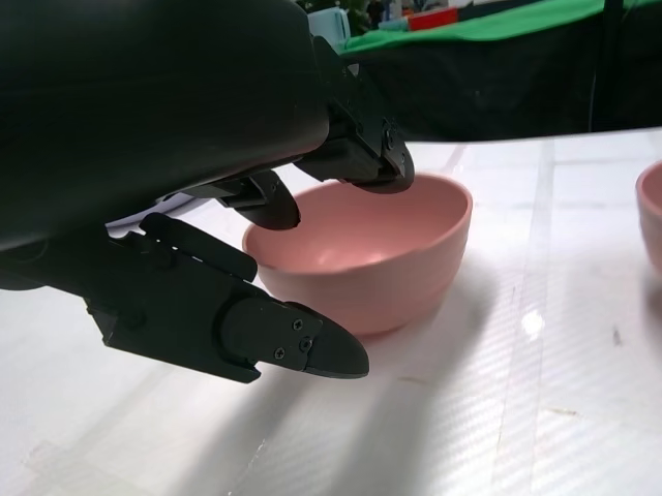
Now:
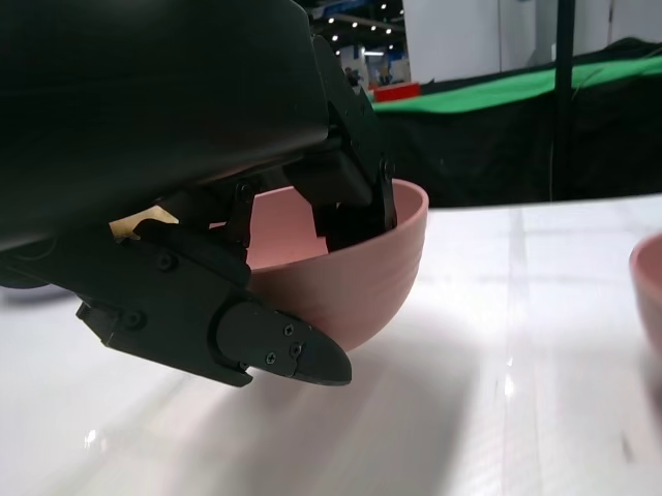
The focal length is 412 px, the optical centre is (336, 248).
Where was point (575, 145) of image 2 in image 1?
[621, 71]
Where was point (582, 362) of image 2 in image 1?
[591, 274]
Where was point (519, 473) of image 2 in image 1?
[526, 353]
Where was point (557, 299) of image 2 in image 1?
[577, 223]
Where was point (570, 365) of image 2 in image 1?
[580, 277]
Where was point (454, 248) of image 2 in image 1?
[485, 179]
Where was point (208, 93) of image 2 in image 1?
on the gripper
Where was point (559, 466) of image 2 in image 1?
[559, 348]
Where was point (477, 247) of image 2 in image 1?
[507, 178]
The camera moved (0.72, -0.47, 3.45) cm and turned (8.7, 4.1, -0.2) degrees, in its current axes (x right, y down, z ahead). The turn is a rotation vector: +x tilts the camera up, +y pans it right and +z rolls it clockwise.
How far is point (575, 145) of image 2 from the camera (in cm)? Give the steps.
Same point in image 1: (621, 71)
Lens distortion: small
Without the rotation = (621, 71) rotated by (-8.7, -4.1, 0.2) degrees = (567, 148)
Parallax in x = 567 - 575 = -8 px, too small to triangulate
Depth ≈ 70.8 cm
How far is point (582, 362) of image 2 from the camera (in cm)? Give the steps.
Same point in image 1: (591, 274)
Lens distortion: small
Without the rotation = (591, 274) rotated by (-8.7, -4.1, 0.2) degrees = (556, 336)
Parallax in x = 556 - 582 = -26 px
Pixels from centre = 556 - 336 = 220 px
Depth = (focal length * move right - pixels from centre * move ahead) / parallax = (412 * 0.72 - 220 * 3.45) / (-26) = (296.64 - 759) / (-26) = -462.36 / (-26) = 17.8 cm
